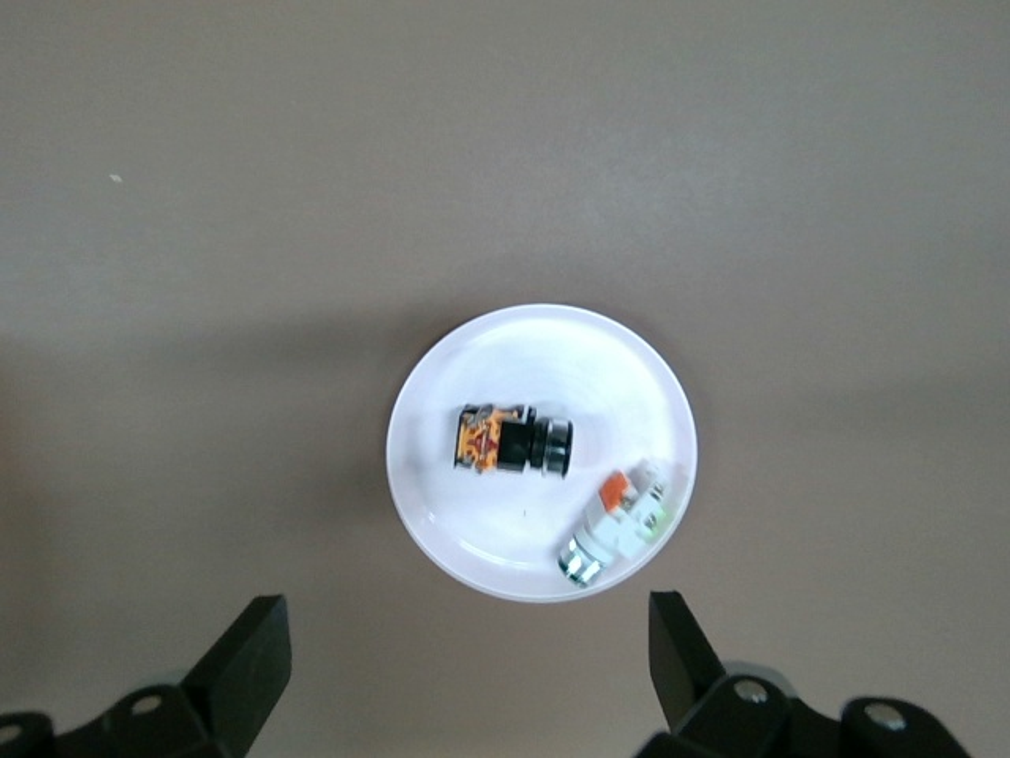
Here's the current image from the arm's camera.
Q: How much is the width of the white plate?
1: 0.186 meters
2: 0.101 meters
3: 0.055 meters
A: 1: 0.186 meters
